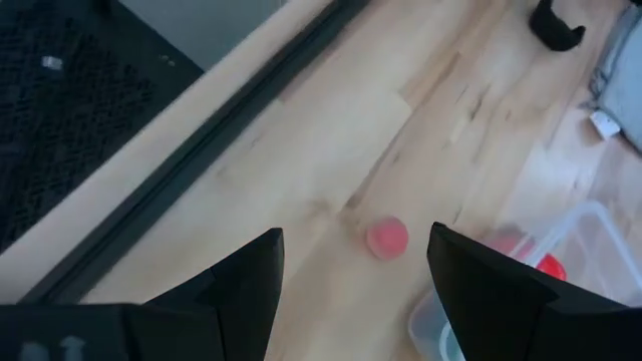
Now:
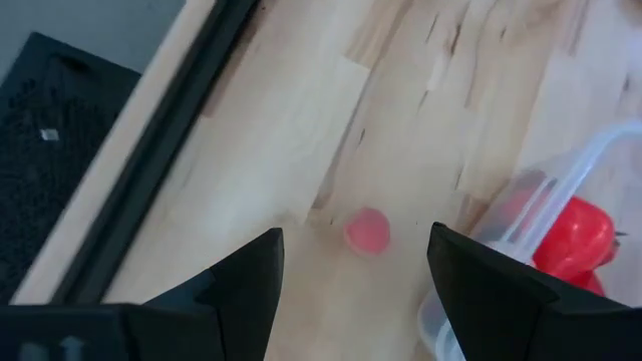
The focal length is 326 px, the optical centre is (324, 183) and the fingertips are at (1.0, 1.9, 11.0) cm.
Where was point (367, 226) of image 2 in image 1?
[390, 232]
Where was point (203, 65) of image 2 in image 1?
[293, 59]
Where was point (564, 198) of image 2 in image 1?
[542, 252]
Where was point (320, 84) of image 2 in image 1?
[375, 108]
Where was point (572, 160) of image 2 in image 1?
[552, 222]
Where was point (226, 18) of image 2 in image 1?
[320, 31]
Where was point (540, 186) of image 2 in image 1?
[522, 239]
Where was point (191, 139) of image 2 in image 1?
[262, 116]
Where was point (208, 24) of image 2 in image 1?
[306, 31]
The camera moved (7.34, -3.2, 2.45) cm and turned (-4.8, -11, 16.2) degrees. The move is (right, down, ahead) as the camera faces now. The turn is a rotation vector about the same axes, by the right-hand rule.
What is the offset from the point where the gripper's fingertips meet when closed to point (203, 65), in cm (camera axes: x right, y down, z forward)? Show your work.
Same point in image 1: (293, 59)
Lens distortion: small
With the camera's turn undone = (293, 59) rotated by (4.8, 11, -16.2) degrees = (317, 34)
Shift in x = 317 − 203 = 114 px
Pixels from centre = 317 − 324 = -7 px
Depth = (focal length × move right − pixels from centre × move ahead) ÷ shift = (326 × 7.34 − (-7) × 2.45) ÷ 114 = (2392.84 − (-17.15)) ÷ 114 = 2409.99 ÷ 114 = 21.1 cm
Right of the camera = (x − centre x) × depth ÷ focal length = (203 − 324) × 21.1 ÷ 326 = -7.8 cm
Down from the camera = (y − centre y) × depth ÷ focal length = (65 − 183) × 21.1 ÷ 326 = -7.6 cm
From the fingertips = (right, down, depth) − fingertips = (-7.8, -7.6, 21.1) − (1.0, 1.9, 11.0) = (-8.8, -9.5, 10.1) cm
Between the fingers? no
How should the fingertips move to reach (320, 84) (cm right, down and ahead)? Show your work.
Same point in image 1: (375, 108)
Lens distortion: small
With the camera's turn undone = (375, 108) rotated by (4.8, 11, -16.2) degrees = (414, 53)
Shift in x = 414 − 320 = 94 px
Pixels from centre = 414 − 324 = 90 px
Depth = (focal length × move right − pixels from centre × move ahead) ÷ shift = (326 × 7.34 − 90 × 2.45) ÷ 94 = (2392.84 − 220.5) ÷ 94 = 2172.34 ÷ 94 = 23.1 cm
Right of the camera = (x − centre x) × depth ÷ focal length = (320 − 324) × 23.1 ÷ 326 = -0.3 cm
Down from the camera = (y − centre y) × depth ÷ focal length = (84 − 183) × 23.1 ÷ 326 = -7.0 cm
From the fingertips = (right, down, depth) − fingertips = (-0.3, -7.0, 23.1) − (1.0, 1.9, 11.0) = (-1.3, -8.9, 12.1) cm
Between the fingers? no
